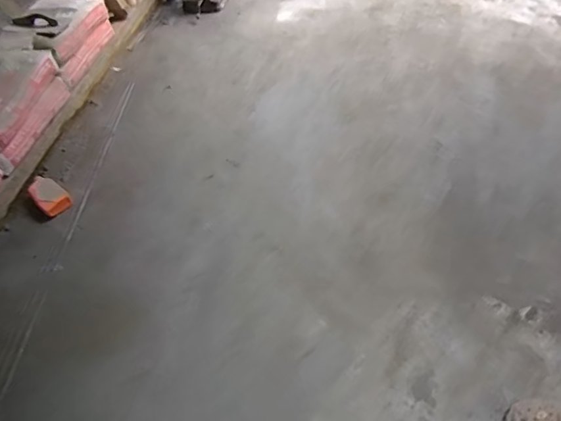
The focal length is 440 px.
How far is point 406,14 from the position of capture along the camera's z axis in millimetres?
2509

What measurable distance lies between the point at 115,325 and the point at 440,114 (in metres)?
1.551

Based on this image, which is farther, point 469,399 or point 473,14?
point 473,14

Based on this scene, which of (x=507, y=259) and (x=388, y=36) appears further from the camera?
(x=388, y=36)

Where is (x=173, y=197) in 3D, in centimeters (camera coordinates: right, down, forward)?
(-41.3, -5.2, 172.4)

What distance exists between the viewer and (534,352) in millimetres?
1299

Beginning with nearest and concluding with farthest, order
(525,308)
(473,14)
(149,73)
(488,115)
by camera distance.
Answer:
(525,308) → (488,115) → (149,73) → (473,14)

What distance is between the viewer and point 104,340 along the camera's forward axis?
4.787 ft

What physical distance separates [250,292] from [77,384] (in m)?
0.600

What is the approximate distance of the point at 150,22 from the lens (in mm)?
2578

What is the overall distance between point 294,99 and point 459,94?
73.2 cm

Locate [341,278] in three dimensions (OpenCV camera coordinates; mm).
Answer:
(210, 233, 1523)

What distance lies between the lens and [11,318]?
58.21 inches

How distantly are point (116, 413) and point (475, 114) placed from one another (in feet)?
5.687

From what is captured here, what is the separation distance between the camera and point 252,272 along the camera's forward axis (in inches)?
62.94

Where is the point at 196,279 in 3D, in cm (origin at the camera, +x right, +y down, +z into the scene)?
(-30.0, 24.9, 159.4)

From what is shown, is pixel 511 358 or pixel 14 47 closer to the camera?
pixel 511 358

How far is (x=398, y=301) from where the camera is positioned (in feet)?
4.736

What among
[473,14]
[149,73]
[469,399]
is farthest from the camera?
[473,14]

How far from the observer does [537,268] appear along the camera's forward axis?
1.483m

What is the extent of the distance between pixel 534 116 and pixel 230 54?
1.493m

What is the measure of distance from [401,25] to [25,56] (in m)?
1.855

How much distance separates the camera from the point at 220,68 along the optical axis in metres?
2.285
